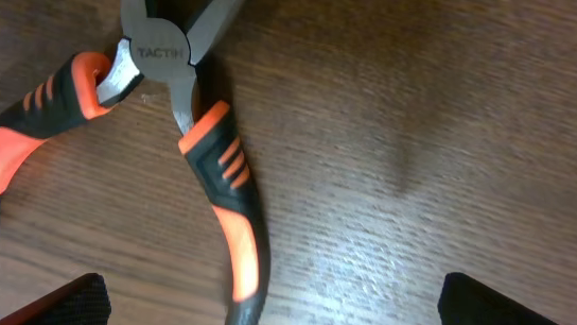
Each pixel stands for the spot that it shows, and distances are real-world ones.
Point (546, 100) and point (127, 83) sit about twelve centimetres from each other.
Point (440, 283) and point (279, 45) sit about ten centimetres from each other.
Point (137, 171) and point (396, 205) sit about nine centimetres from each other.
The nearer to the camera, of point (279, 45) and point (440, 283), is point (279, 45).
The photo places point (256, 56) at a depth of ten centimetres.
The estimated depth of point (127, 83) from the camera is nine centimetres.
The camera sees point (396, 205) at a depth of twelve centimetres.
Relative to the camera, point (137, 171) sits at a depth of twelve centimetres.
